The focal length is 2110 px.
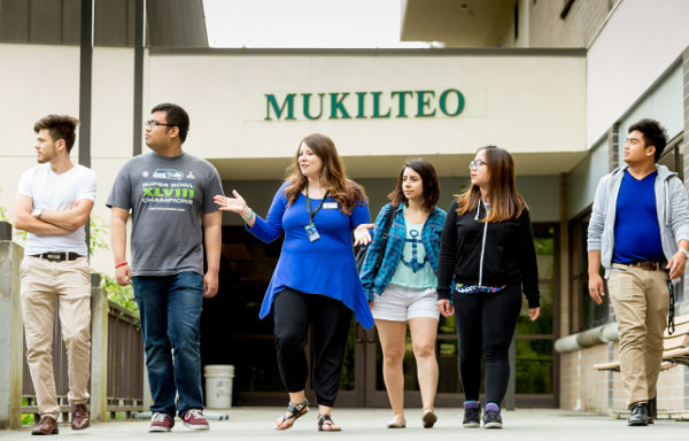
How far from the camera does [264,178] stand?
33.5 m

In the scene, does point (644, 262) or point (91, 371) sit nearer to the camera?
point (644, 262)

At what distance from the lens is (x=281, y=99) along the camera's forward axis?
29641 mm

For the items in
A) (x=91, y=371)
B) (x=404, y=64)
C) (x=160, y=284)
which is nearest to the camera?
(x=160, y=284)

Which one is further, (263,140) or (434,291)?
(263,140)

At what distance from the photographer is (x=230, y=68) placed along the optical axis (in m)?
29.7

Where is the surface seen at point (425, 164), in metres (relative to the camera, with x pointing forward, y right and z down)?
(13.91, 0.53, -0.37)

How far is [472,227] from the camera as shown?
1310 cm

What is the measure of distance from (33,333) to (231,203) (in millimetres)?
1530

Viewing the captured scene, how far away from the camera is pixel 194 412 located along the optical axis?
12409 mm

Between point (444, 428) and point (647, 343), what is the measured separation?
5.16ft

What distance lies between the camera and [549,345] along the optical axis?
33.9m

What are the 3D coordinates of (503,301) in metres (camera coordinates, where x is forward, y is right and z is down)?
(12.84, 0.97, 0.49)

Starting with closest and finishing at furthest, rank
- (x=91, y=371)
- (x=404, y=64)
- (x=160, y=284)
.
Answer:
1. (x=160, y=284)
2. (x=91, y=371)
3. (x=404, y=64)

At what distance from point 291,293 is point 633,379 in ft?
7.97

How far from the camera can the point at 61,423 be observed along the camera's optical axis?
1624 centimetres

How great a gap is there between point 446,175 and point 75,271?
20707mm

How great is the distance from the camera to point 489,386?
12.7 meters

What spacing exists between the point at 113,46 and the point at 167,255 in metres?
18.1

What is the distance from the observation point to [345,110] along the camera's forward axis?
29.5m

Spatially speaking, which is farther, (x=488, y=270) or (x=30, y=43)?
(x=30, y=43)

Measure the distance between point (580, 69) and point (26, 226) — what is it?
17.2 m

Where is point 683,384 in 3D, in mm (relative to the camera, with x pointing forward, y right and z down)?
(19365, 3112, 1501)
